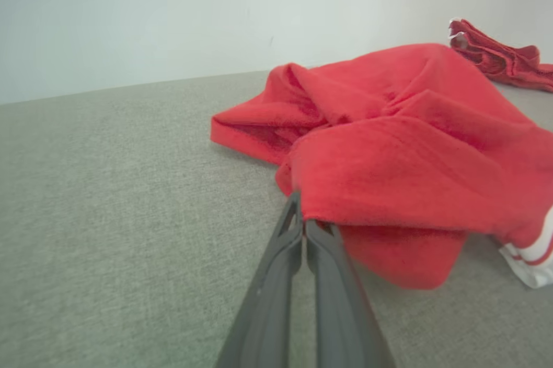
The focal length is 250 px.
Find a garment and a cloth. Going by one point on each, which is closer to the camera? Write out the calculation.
Garment: at (420, 165), depth ≈ 10.6 cm
Cloth: at (508, 64), depth ≈ 32.6 cm
Compare the depths: 10.6 < 32.6
Answer: garment
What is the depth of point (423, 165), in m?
0.11
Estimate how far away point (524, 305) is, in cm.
13.3
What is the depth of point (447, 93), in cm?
15.3
